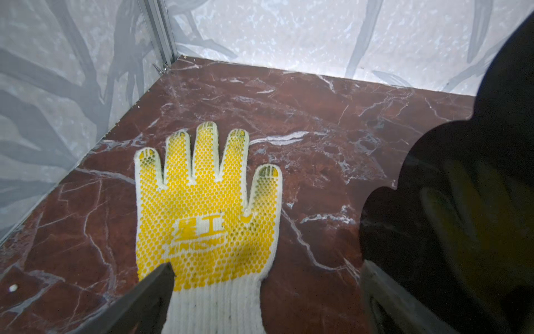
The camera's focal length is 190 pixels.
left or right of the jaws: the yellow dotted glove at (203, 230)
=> Left.
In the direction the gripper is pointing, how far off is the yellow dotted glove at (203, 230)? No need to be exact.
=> 6 centimetres.
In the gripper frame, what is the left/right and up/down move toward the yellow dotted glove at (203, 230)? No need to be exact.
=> Left: 6 centimetres, down: 3 centimetres.
